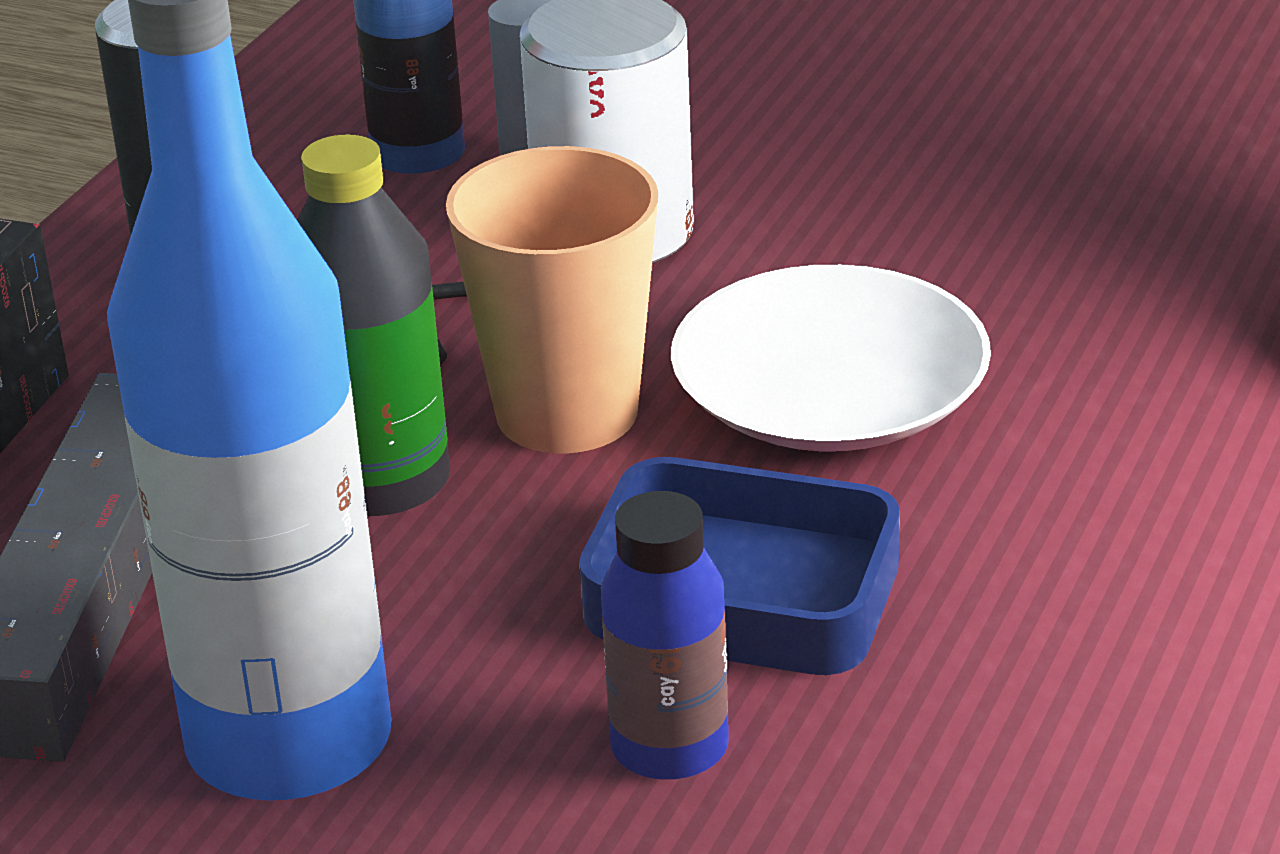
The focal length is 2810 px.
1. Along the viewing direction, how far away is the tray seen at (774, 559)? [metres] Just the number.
1.095
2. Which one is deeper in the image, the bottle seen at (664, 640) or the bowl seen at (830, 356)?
bowl
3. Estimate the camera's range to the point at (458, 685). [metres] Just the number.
1.045
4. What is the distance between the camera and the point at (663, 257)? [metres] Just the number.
1.280
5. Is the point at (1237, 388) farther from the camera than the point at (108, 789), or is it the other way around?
point at (1237, 388)
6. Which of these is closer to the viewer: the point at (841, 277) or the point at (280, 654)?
point at (280, 654)
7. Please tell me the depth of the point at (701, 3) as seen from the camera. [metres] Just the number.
1.499
